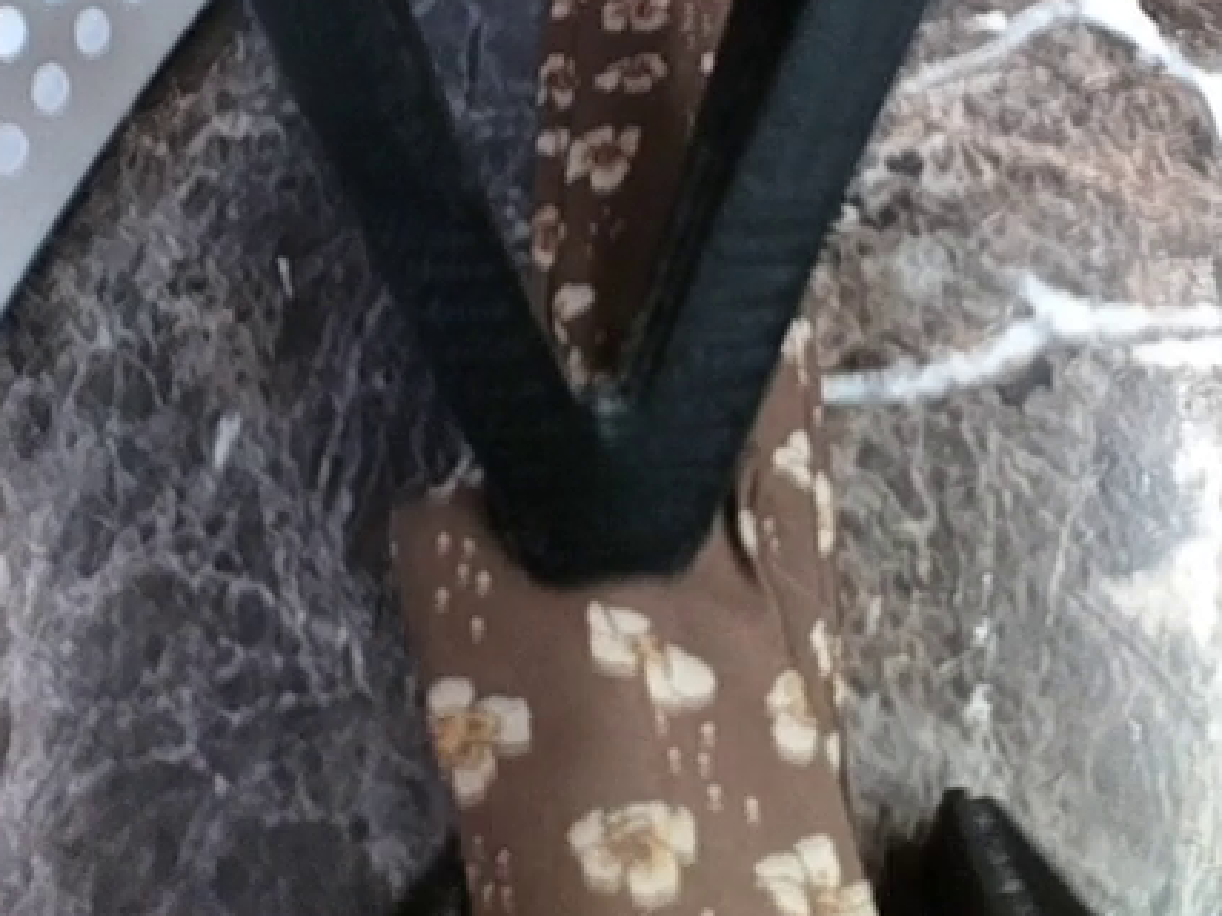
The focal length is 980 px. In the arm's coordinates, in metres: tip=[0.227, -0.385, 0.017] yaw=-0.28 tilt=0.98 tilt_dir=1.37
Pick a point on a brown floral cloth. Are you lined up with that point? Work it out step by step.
Brown floral cloth: pixel (636, 731)
Where the gripper would land if lowered straight down: (734, 853)
Offset right in the picture ~ -0.005 m
Offset up in the picture ~ 0.009 m
Picture right, in the arm's axes = (cos(yaw), sin(yaw)) = (cos(-0.28), sin(-0.28)) = (0.961, -0.276)
Picture up, in the arm's axes = (-sin(yaw), cos(yaw)) = (0.276, 0.961)
Move = offset right * picture right + offset up * picture up = -0.005 * (0.961, -0.276) + 0.009 * (0.276, 0.961) = (-0.002, 0.010) m
New position = tip + move = (0.227, -0.385) + (-0.002, 0.010) = (0.225, -0.375) m
Distance to move = sqrt((-0.002)**2 + 0.010**2) = 0.010 m
Lined up (within 0.02 m)? 0.010 < 0.02, so yes
